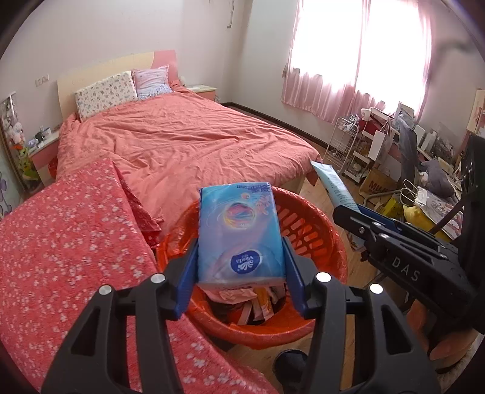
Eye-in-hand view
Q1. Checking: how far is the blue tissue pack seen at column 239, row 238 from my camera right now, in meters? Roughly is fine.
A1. 0.11 m

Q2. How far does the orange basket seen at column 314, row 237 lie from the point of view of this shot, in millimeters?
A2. 330 mm

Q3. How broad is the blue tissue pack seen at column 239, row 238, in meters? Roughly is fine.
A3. 0.05 m

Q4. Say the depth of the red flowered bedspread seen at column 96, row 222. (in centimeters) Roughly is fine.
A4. 23 cm

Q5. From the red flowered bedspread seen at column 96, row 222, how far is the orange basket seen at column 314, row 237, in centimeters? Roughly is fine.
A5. 39 cm

